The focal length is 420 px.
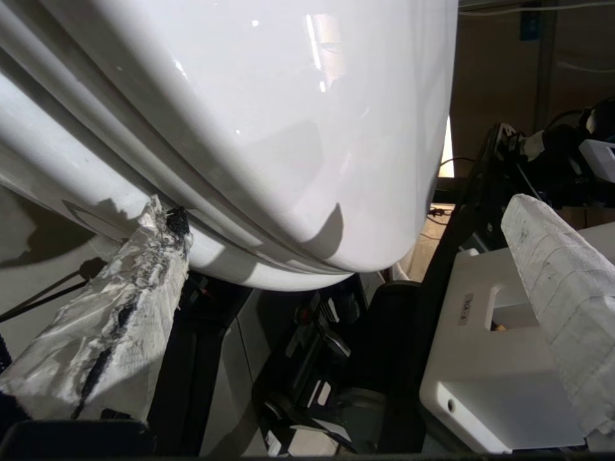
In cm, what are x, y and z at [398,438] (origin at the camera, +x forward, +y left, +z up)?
(37.8, -8.5, -19.3)

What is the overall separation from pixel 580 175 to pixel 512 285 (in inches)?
10.94

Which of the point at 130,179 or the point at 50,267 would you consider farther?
the point at 50,267

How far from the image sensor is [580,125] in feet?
1.883

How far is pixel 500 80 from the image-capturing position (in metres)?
1.227

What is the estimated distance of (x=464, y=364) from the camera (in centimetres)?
36.8

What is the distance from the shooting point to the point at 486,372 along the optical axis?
34.7cm

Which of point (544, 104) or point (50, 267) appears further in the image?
point (544, 104)

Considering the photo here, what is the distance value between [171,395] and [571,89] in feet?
4.207

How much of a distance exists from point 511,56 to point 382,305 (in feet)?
3.282

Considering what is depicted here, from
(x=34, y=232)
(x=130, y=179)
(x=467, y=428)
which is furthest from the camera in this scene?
(x=34, y=232)

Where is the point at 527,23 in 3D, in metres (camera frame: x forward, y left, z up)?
(1.111, -0.596, 0.560)

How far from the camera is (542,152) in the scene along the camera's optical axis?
1.906ft

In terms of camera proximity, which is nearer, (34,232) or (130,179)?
(130,179)

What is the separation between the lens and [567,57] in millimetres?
1116

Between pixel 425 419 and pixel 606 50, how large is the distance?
1.162m

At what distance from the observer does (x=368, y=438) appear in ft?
1.573

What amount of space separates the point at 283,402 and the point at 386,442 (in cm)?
24.0

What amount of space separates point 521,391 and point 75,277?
20.42 inches

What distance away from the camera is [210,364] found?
0.419m

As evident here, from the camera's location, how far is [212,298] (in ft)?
1.466

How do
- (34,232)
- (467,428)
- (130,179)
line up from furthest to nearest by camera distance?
1. (34,232)
2. (467,428)
3. (130,179)

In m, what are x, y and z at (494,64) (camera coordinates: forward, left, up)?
(1.207, -0.548, 0.487)
